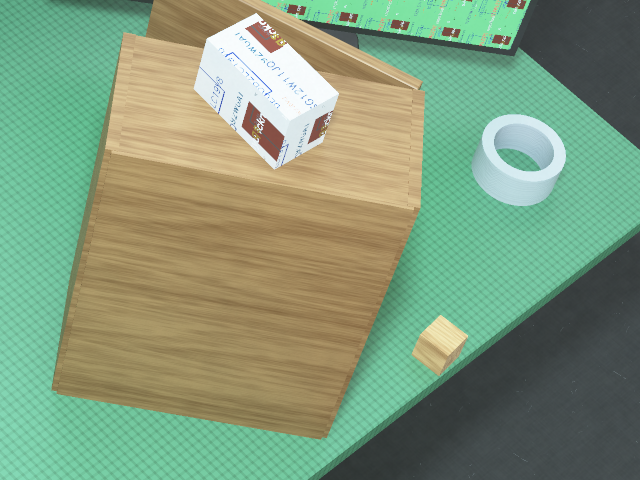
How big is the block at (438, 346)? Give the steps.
True size ≈ 5.6 cm
Edges: (425, 364), (454, 325)
Size in pixels = √((454 - 425)² + (364 - 325)²) = 49 px
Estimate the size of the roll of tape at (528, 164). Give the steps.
True size ≈ 10.2 cm
Edges: (480, 140), (556, 178)
Size in pixels = √((556 - 480)² + (178 - 140)²) = 85 px
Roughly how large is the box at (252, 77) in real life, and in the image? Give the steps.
True size ≈ 14.6 cm
Edges: (211, 36), (318, 143)
Size in pixels = √((318 - 211)² + (143 - 36)²) = 151 px
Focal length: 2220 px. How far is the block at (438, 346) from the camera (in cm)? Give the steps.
Depth = focal length · true size / size in pixels = 2220 · 5.6 / 49 = 253.7 cm
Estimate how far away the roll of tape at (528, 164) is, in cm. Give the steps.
Depth = focal length · true size / size in pixels = 2220 · 10.2 / 85 = 266.4 cm
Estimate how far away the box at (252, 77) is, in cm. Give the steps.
Depth = focal length · true size / size in pixels = 2220 · 14.6 / 151 = 214.6 cm
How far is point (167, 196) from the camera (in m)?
2.119
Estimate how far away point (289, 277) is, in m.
2.206
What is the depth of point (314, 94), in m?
2.076
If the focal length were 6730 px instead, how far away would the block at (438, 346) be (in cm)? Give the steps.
Depth = focal length · true size / size in pixels = 6730 · 5.6 / 49 = 769.1 cm
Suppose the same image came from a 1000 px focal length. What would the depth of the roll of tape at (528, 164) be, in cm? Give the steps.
Depth = focal length · true size / size in pixels = 1000 · 10.2 / 85 = 120.0 cm
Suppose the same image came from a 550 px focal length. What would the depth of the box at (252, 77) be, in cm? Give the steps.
Depth = focal length · true size / size in pixels = 550 · 14.6 / 151 = 53.2 cm
